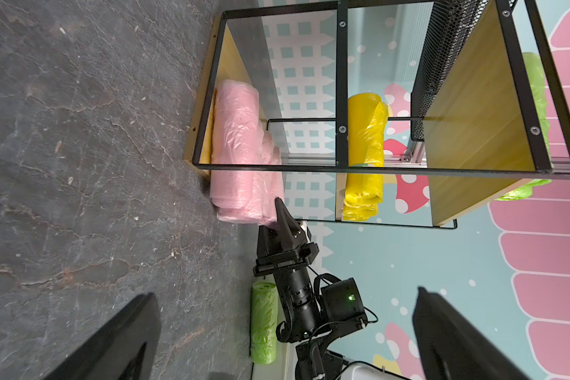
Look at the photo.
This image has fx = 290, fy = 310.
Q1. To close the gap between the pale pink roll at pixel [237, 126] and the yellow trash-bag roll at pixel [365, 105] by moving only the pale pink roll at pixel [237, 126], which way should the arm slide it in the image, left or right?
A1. right

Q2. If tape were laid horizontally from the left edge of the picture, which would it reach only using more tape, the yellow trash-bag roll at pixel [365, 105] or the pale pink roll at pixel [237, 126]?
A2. the yellow trash-bag roll

